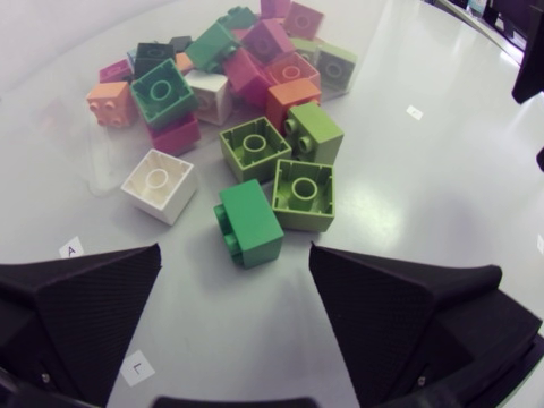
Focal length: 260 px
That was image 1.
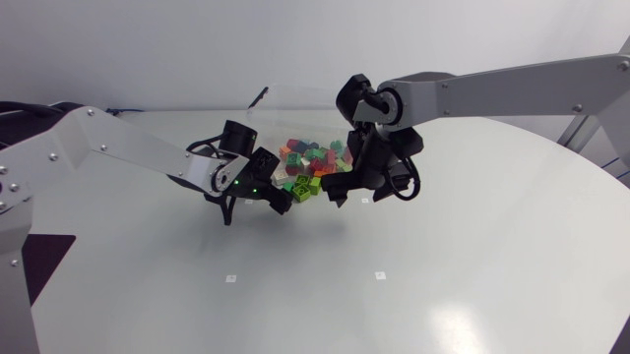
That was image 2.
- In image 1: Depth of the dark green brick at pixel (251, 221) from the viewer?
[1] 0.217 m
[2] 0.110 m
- 2
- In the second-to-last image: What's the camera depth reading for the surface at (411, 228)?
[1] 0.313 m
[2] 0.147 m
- 2
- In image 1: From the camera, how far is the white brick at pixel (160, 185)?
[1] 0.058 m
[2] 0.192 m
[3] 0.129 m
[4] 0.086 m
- 3
